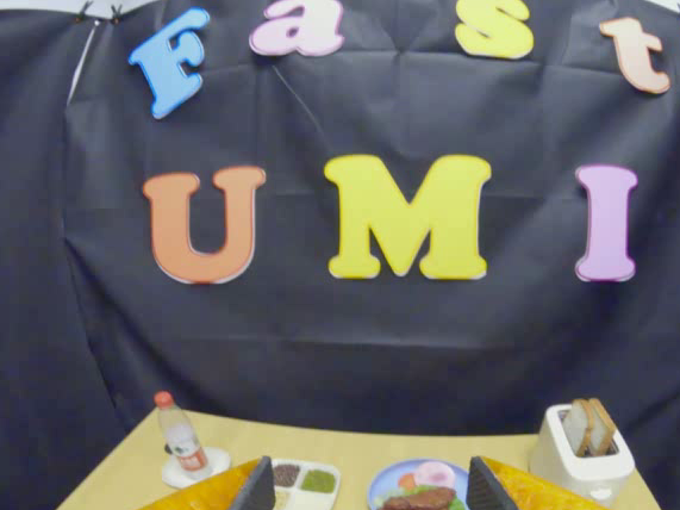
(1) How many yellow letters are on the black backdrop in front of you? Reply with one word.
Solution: Two
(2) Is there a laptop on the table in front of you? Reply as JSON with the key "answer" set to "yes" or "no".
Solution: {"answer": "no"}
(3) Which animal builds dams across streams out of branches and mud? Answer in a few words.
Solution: The beaver
(4) The point at (188, 323) to the toaster located at (584, 455), how far in metres?
Solution: 0.915
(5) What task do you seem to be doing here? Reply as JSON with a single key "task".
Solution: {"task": "handling food and tableware on a table, perhaps to prepare or serve a meal"}
